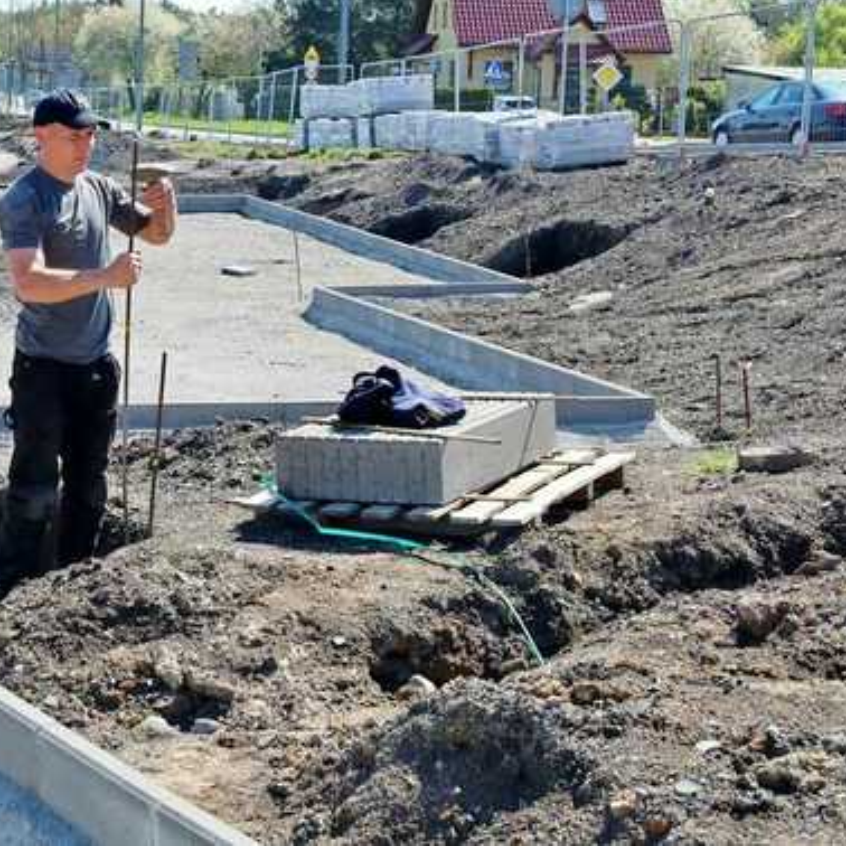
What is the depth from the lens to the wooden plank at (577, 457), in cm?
875.0
